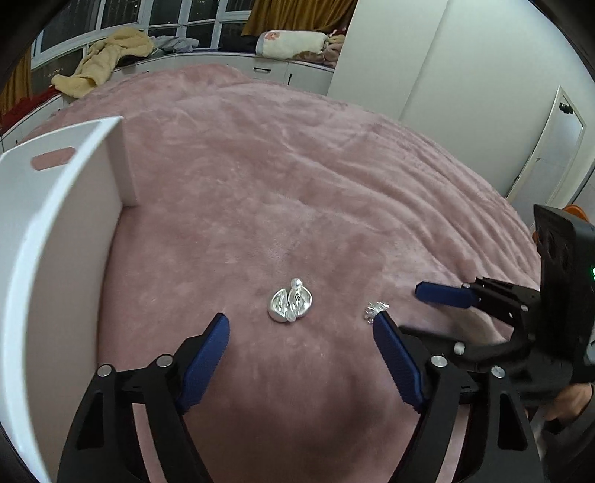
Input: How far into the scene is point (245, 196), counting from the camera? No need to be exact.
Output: Point (245, 196) sits about 22 cm away.
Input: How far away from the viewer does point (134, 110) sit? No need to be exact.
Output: The depth is 28 cm.
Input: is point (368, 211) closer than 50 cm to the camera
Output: yes
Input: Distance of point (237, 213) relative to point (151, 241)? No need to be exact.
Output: The distance is about 8 cm.
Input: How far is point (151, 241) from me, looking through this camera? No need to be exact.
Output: About 16 cm.
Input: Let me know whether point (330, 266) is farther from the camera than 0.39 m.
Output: no
